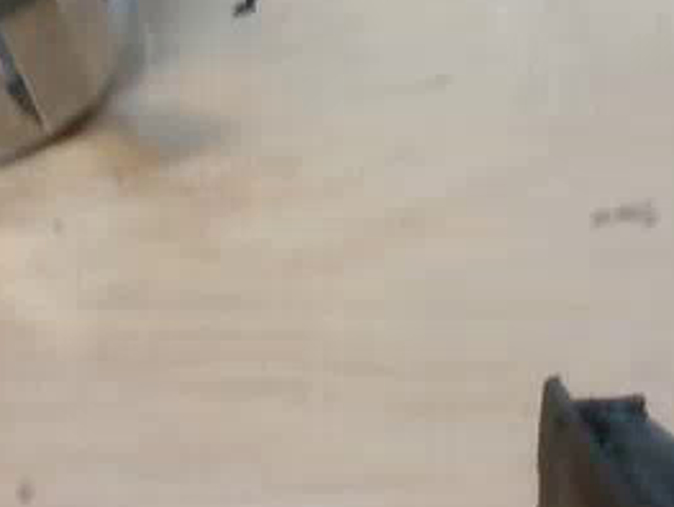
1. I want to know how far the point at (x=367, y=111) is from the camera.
33.8 cm
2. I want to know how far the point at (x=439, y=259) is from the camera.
31.4 cm
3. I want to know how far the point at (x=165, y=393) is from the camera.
30.7 cm
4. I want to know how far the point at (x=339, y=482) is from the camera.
29.1 cm
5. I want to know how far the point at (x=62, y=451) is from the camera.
30.3 cm
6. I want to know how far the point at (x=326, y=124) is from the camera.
33.7 cm
